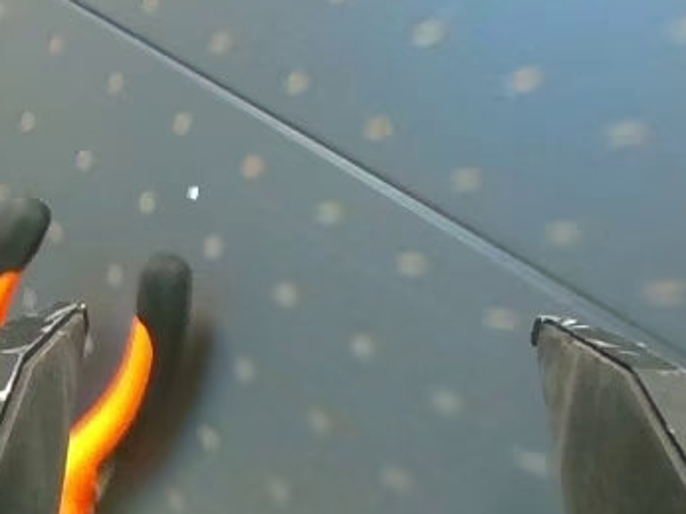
Operator: For this image, determine the depth of the surface at <14, 270>. Answer in centimetres.
Robot: 18.7
Operator: Could you check if the handles at <117, 403> is closer to the camera than 30 cm? (yes/no)
Robot: yes
Operator: Where along the depth axis is the surface at <242, 284>, counting from the camera? Answer in centimetres.
Robot: 21.0
Operator: From the camera's point of view, is the surface at <227, 217> or the surface at <631, 419> farther away?
Robot: surface at <227, 217>
Operator: Determine the distance from the handles at <117, 403> to the surface at <661, 304>. Answer in centimetres.
Robot: 13.3
